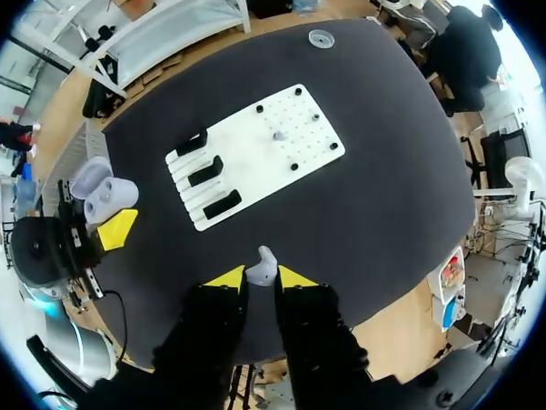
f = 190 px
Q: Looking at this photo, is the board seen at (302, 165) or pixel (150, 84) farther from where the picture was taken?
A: pixel (150, 84)
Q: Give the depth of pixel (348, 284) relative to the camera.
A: roughly 0.326 metres
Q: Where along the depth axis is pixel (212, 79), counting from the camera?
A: roughly 0.320 metres
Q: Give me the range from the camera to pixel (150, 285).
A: roughly 0.328 metres
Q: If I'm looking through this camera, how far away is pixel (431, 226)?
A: roughly 0.322 metres
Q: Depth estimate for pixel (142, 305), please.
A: roughly 0.329 metres
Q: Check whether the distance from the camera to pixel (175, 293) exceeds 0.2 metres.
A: yes
